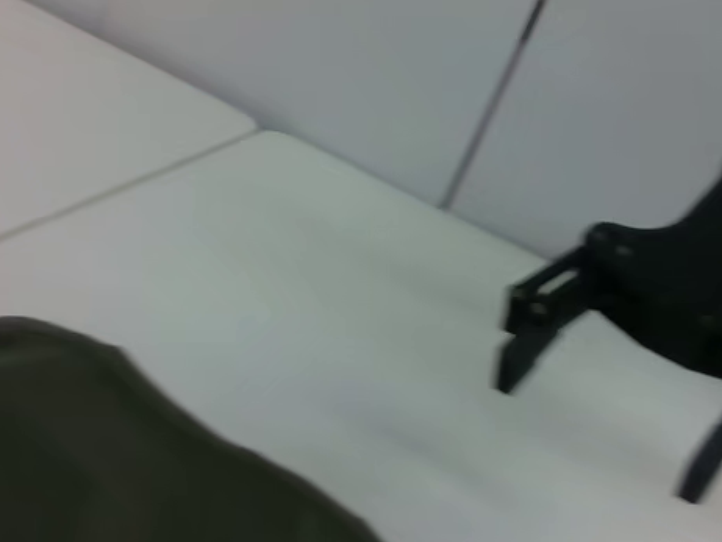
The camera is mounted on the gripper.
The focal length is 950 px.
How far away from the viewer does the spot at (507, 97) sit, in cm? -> 80.6 cm.
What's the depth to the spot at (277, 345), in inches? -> That's 21.9 in.
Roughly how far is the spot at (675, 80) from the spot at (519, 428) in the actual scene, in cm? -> About 32.8 cm, straight-line.
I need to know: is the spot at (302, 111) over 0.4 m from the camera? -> Yes
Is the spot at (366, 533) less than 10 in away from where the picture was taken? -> No
